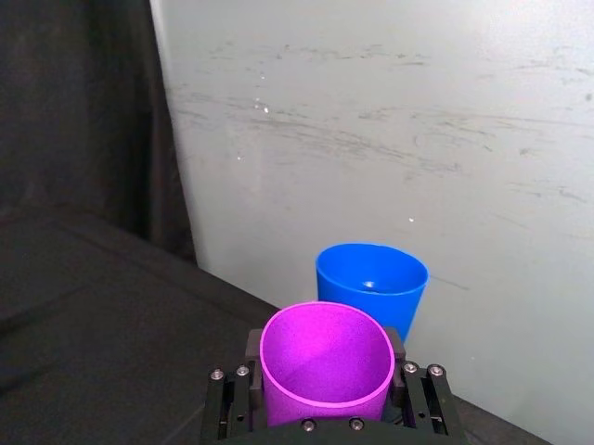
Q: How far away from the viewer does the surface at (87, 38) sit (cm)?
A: I'd say 69.4 cm.
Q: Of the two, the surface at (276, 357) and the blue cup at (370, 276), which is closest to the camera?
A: Pretty sure it's the surface at (276, 357).
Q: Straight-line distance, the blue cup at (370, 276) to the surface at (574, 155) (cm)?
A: About 36.7 cm.
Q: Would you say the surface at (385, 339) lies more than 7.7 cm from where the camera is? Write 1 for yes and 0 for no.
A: 1
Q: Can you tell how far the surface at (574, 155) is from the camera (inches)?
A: 17.0 in from the camera.
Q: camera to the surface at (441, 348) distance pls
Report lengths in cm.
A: It's about 64.5 cm away.
